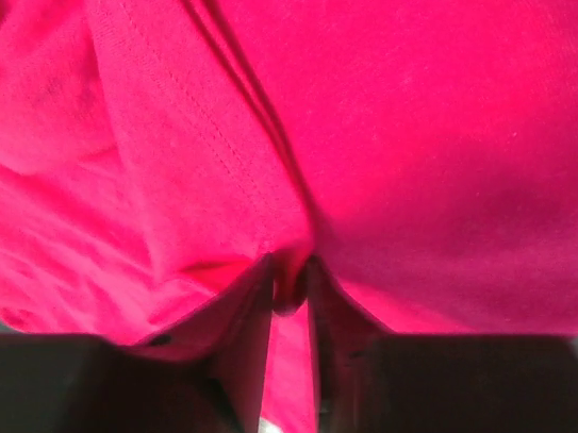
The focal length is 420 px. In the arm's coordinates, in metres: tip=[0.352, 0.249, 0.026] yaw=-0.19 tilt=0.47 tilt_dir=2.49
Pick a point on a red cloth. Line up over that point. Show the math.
Red cloth: pixel (171, 119)
Going straight down, the gripper lands at: (294, 256)
Error right in the picture ≈ -0.045 m
Error up in the picture ≈ 0.044 m
Picture right, in the arm's axes = (cos(yaw), sin(yaw)) = (cos(-0.19), sin(-0.19)) = (0.982, -0.189)
Picture up, in the arm's axes = (-sin(yaw), cos(yaw)) = (0.189, 0.982)
Move = error right × picture right + error up × picture up = -0.045 × (0.982, -0.189) + 0.044 × (0.189, 0.982) = (-0.036, 0.052) m
New position = tip + move = (0.352, 0.249) + (-0.036, 0.052) = (0.316, 0.301) m
Length of the move = √((-0.036)² + 0.052²) = 0.063 m
Lined up before the move (within 0.02 m)? 0.063 ≥ 0.02, so no
